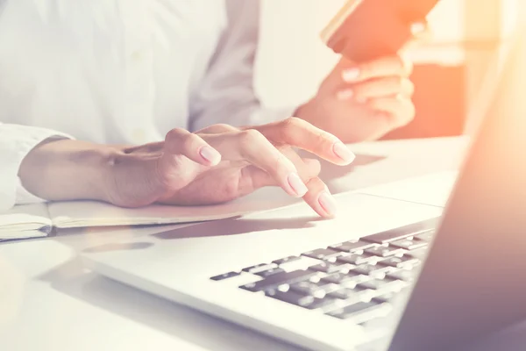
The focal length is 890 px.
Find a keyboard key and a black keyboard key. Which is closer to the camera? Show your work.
Keyboard key: at (279, 280), depth ≈ 47.9 cm
Black keyboard key: at (401, 232), depth ≈ 55.9 cm
Compare the depths: 47.9 < 55.9
Answer: keyboard key
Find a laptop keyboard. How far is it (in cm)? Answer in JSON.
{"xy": [345, 273], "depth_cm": 47.6}
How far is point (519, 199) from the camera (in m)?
0.380
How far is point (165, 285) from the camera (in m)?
0.492
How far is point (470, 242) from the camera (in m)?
0.388
